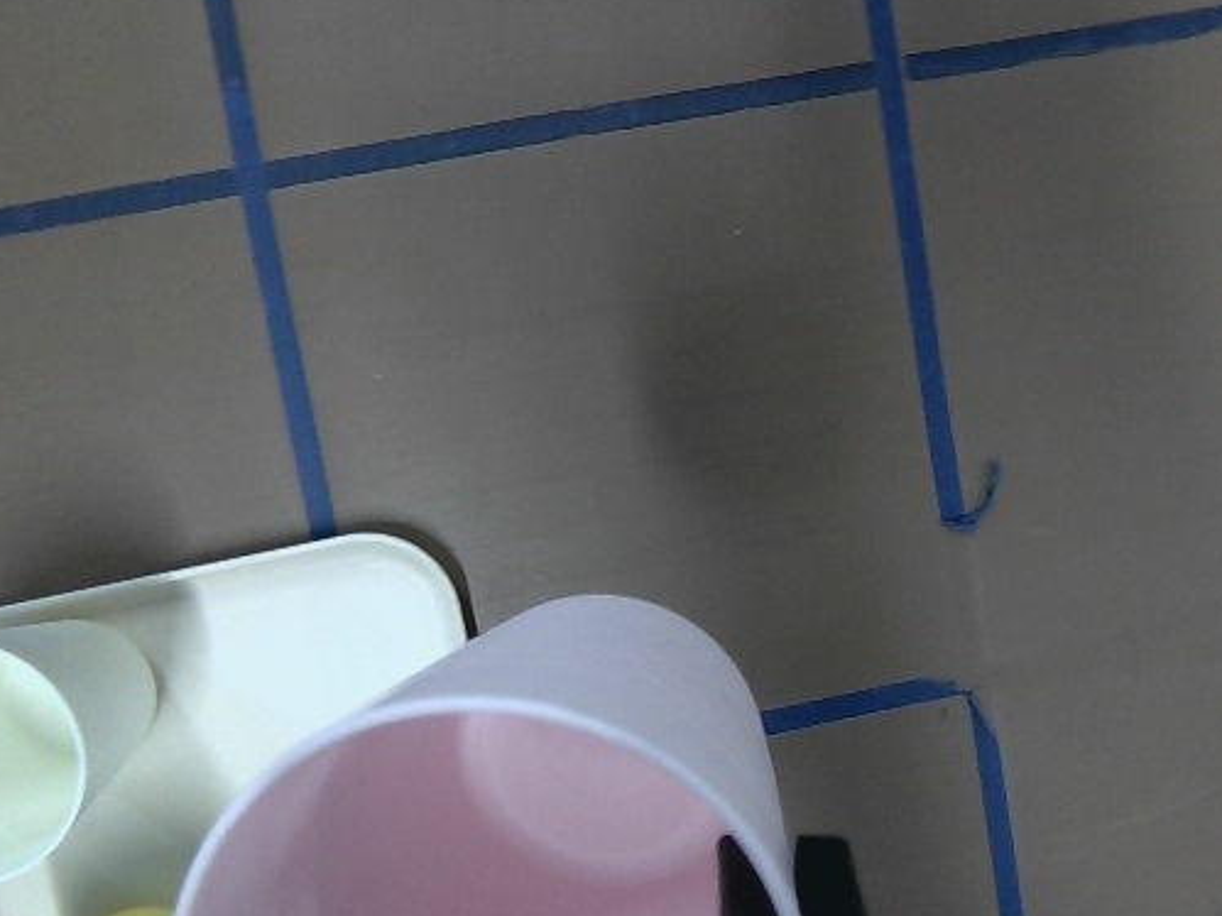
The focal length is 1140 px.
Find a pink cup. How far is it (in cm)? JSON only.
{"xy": [491, 841], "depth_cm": 20.7}
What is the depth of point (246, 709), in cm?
43.3
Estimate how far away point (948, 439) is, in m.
0.45
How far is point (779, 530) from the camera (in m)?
0.45
